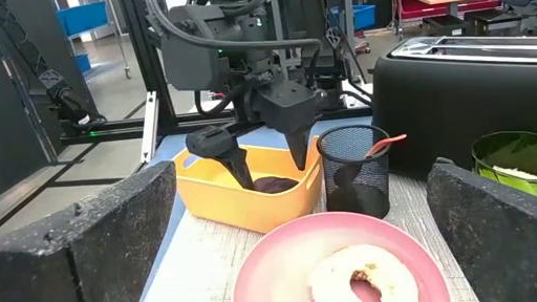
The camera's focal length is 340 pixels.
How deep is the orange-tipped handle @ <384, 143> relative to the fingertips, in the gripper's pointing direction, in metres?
0.213 metres
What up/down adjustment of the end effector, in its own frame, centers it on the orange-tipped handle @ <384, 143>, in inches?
down by 3.5 inches
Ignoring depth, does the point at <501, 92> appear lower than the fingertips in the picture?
no
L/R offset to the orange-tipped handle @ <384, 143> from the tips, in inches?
right by 4.3 inches
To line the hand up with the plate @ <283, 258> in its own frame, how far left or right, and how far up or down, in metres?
right by 0.008 metres, down by 0.222 metres
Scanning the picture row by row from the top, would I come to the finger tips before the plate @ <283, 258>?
yes
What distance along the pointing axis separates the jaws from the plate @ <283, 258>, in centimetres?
19.5 centimetres
